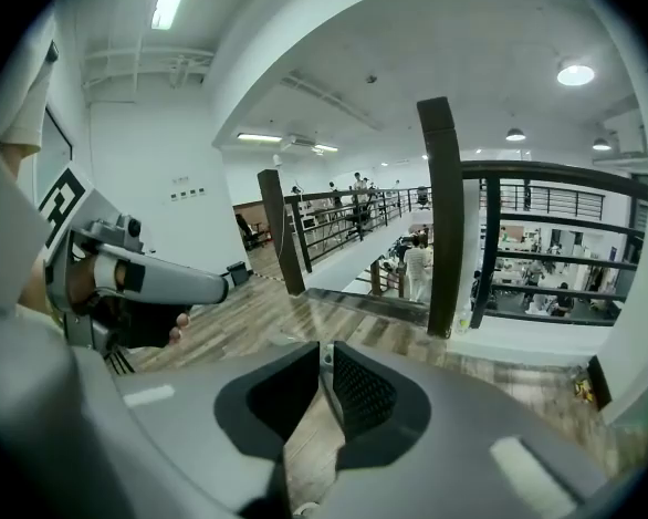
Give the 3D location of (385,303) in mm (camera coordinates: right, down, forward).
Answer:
(520, 376, 1341)

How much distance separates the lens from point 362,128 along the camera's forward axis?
4567 mm

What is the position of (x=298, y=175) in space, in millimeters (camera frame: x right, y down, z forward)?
(-889, -2852, 5310)

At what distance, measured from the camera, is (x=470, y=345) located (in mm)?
662

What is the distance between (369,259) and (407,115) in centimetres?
457.0

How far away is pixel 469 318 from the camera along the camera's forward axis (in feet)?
2.357

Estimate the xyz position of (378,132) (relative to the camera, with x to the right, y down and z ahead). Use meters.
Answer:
(1.798, -4.259, 4.644)

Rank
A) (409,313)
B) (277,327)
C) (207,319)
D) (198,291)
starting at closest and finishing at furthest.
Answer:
(198,291), (409,313), (277,327), (207,319)

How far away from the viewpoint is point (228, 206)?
2.320 metres

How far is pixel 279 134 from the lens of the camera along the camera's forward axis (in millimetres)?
4013

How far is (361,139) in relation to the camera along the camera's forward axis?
501.4 cm

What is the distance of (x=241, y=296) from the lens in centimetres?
204.0

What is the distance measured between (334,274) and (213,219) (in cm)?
190.8

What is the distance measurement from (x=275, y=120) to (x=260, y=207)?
8.206 ft

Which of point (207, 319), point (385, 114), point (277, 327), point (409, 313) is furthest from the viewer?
point (385, 114)

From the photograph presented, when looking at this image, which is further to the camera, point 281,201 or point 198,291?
point 281,201

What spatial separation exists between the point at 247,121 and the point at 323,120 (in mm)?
2033

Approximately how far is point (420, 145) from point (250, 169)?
531.3cm

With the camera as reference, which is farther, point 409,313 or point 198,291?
point 409,313

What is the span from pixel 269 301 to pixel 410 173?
598.3cm

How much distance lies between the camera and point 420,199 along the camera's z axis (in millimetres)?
5336

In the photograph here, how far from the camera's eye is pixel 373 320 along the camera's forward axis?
3.902ft

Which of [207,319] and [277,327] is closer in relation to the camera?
[277,327]
